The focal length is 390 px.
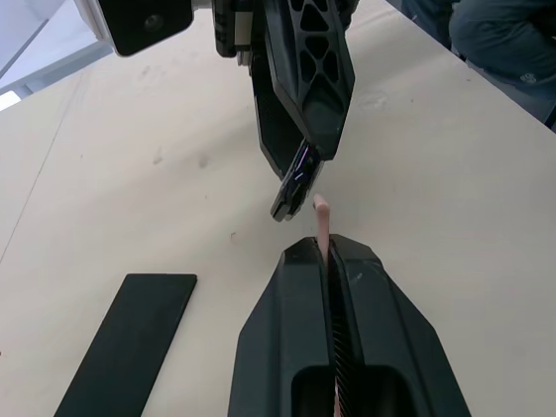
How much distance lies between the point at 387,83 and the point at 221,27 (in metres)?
0.171

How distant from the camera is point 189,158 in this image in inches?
12.83

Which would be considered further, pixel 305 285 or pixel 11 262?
pixel 11 262

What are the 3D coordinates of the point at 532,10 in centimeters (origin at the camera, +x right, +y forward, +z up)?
(58.8, 86.9, 45.8)

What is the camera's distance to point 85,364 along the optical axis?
220mm

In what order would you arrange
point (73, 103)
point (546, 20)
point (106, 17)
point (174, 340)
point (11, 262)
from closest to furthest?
point (106, 17)
point (174, 340)
point (11, 262)
point (73, 103)
point (546, 20)

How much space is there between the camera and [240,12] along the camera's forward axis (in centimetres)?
14.8

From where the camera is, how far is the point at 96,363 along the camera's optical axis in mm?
218

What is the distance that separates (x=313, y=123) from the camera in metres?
0.115

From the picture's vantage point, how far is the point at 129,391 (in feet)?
0.649

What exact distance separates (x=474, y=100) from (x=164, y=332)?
234mm

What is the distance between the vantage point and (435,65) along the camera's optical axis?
0.284 m

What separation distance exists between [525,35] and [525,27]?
0.017m

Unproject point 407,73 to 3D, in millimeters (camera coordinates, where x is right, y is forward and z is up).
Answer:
(98, 290, 102)

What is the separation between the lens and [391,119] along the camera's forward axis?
0.847ft

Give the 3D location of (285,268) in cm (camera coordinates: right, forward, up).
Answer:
(0.1, 7.3, -1.1)

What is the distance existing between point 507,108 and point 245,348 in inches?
9.23

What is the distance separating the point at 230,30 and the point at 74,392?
0.201 m

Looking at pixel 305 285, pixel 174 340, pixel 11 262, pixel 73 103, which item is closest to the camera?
pixel 305 285

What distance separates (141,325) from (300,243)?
0.168 meters

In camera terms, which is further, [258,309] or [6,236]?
[6,236]

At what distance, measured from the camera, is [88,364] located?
0.220 metres
